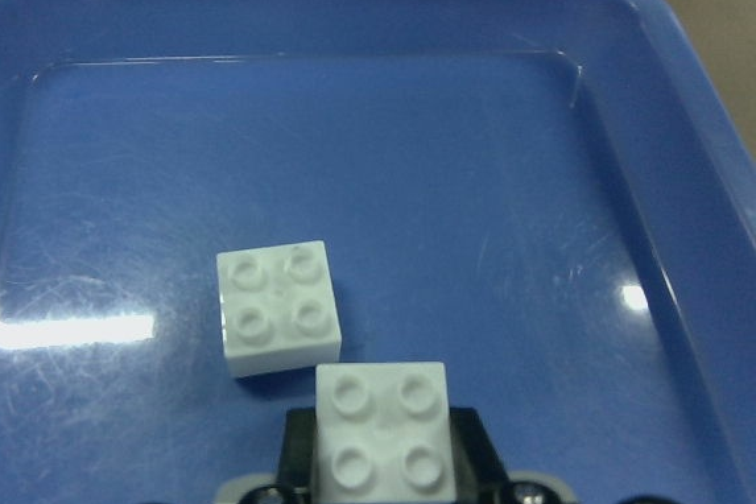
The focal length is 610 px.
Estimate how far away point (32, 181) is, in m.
0.211
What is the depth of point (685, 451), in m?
0.178
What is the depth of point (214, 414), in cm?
17.5
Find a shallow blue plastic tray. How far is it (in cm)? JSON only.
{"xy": [505, 145], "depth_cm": 23.2}
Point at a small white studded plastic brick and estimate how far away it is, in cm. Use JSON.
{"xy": [381, 413], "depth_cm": 14.9}
